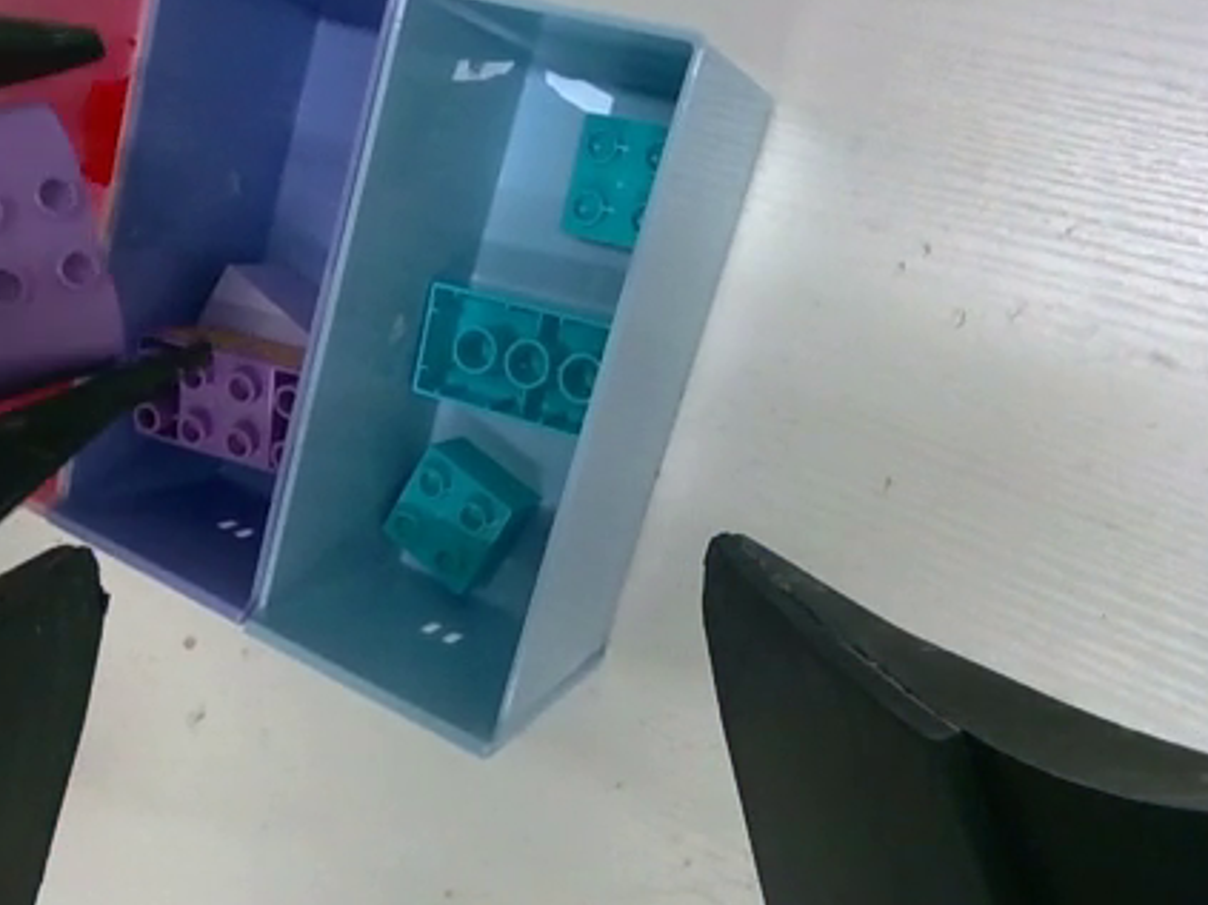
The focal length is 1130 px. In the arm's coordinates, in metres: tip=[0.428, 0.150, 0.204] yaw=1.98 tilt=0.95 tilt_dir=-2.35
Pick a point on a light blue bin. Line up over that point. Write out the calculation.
Light blue bin: at (495, 84)
Where the gripper would land: (729, 475)
Gap right in the picture ≈ -0.054 m
Gap up in the picture ≈ 0.106 m
Picture right, in the arm's axes = (cos(yaw), sin(yaw)) = (cos(1.98), sin(1.98)) = (-0.398, 0.917)
Picture up, in the arm's axes = (-sin(yaw), cos(yaw)) = (-0.917, -0.398)
Move = gap right × picture right + gap up × picture up = -0.054 × (-0.398, 0.917) + 0.106 × (-0.917, -0.398) = (-0.076, -0.092) m
Goal = tip + move = (0.428, 0.150) + (-0.076, -0.092) = (0.352, 0.058) m
Distance to move = √((-0.076)² + (-0.092)²) = 0.119 m
Lined up before the move (within 0.02 m)? 0.119 ≥ 0.02, so no
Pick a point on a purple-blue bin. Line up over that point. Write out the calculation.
Purple-blue bin: at (267, 38)
Where the gripper would land: (729, 475)
Gap right in the picture ≈ -0.125 m
Gap up in the picture ≈ 0.128 m
Picture right, in the arm's axes = (cos(yaw), sin(yaw)) = (cos(1.98), sin(1.98)) = (-0.398, 0.917)
Picture up, in the arm's axes = (-sin(yaw), cos(yaw)) = (-0.917, -0.398)
Move = gap right × picture right + gap up × picture up = -0.125 × (-0.398, 0.917) + 0.128 × (-0.917, -0.398) = (-0.068, -0.166) m
Goal = tip + move = (0.428, 0.150) + (-0.068, -0.166) = (0.360, -0.016) m
Distance to move = √((-0.068)² + (-0.166)²) = 0.179 m
Lined up before the move (within 0.02 m)? 0.179 ≥ 0.02, so no
